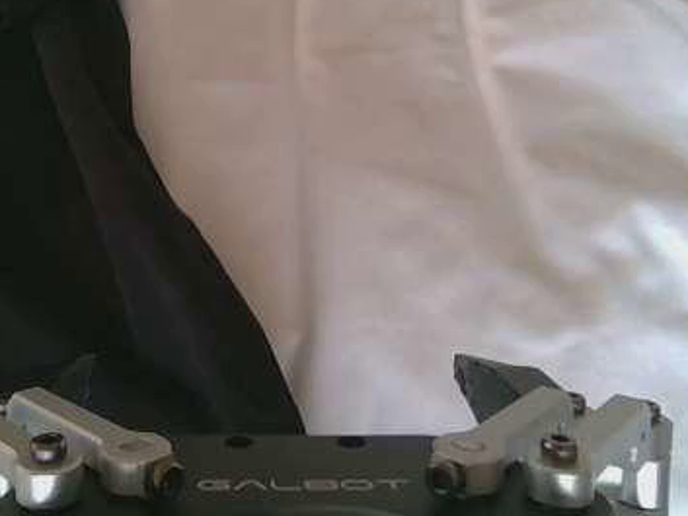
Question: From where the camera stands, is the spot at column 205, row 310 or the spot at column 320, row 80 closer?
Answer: spot at column 205, row 310

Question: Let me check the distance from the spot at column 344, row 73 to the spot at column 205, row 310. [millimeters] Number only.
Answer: 124

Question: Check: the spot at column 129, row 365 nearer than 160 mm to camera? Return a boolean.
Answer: false

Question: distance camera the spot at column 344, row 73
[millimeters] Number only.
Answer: 316

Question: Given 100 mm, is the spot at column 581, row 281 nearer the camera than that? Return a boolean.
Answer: false

